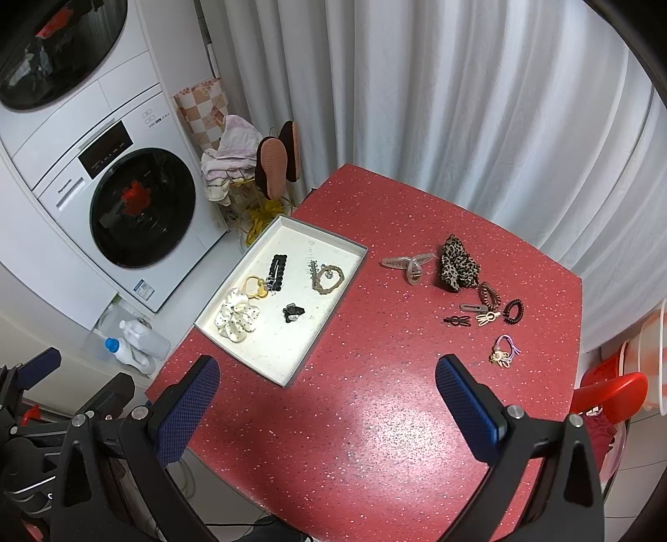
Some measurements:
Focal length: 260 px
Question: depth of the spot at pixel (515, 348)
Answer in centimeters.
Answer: Somewhere near 37.5cm.

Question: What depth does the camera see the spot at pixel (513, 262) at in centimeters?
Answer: 47.4cm, roughly.

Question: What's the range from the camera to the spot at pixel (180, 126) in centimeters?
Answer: Estimated at 73.4cm.

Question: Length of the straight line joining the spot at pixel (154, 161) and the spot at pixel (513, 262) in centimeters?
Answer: About 116.7cm apart.

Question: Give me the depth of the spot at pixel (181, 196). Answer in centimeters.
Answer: About 91.0cm from the camera.

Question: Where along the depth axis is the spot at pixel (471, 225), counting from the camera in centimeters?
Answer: 53.2cm.

